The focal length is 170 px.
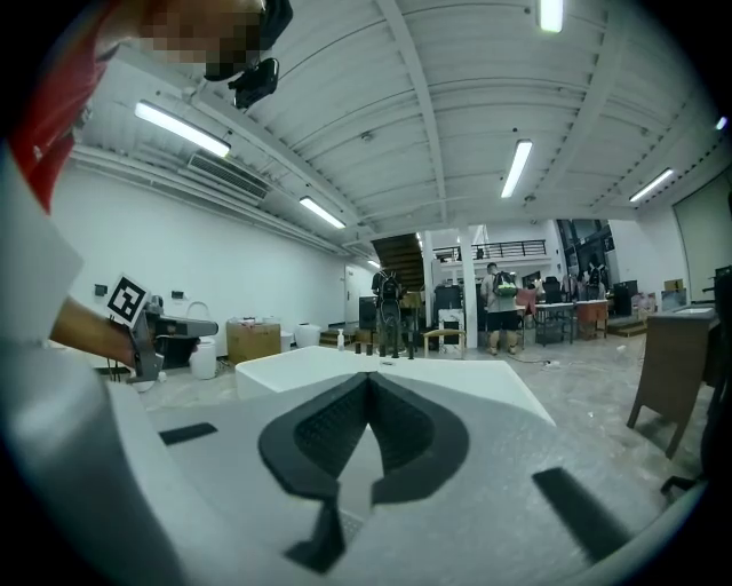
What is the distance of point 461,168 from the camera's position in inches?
83.77

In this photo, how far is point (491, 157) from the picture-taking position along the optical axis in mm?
1768

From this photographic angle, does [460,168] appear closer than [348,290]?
Yes

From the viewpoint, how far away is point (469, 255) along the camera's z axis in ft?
10.626

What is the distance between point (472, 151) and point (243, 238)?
4.049 m

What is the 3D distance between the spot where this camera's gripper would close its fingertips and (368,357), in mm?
1150

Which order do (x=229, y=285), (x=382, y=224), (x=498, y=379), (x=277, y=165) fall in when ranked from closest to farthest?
(x=498, y=379), (x=277, y=165), (x=229, y=285), (x=382, y=224)

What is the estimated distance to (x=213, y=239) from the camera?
2281mm

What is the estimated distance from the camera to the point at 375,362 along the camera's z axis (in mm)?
1107

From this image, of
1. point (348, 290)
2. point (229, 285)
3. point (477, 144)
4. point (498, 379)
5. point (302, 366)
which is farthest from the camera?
point (348, 290)

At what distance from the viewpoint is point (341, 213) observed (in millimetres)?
3493

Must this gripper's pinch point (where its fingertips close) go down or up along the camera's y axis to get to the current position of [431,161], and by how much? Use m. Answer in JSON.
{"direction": "up", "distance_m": 1.867}

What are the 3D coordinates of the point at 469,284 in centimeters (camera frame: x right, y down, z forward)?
(204.9, -7.2, 317.0)

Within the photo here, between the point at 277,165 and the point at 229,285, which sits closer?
the point at 277,165

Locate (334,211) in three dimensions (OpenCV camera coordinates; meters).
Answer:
(-0.700, -1.620, 3.411)

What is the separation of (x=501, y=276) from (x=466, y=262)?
3.127 feet

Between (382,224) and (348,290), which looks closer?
(382,224)

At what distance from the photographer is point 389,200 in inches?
123.44

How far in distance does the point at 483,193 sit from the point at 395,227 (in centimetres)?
213.0

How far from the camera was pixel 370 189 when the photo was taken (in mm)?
2776

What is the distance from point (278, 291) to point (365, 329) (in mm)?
2244

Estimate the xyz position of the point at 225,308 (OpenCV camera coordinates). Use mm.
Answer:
(-2437, 352, 2454)

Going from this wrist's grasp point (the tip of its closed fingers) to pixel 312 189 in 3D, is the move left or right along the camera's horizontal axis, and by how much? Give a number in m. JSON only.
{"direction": "left", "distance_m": 0.942}

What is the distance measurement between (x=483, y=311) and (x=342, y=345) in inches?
125.86

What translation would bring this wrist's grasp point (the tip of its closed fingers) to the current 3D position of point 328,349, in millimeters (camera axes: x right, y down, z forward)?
(-314, 455, 1244)

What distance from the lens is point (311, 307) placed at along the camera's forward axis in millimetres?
4337

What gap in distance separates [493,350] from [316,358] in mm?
2876
